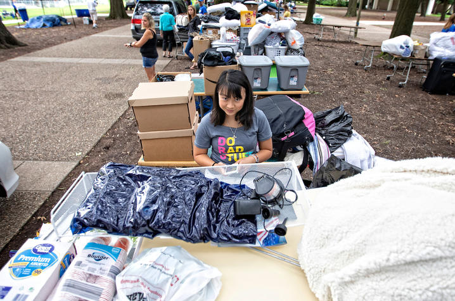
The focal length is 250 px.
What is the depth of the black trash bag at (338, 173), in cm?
195.2
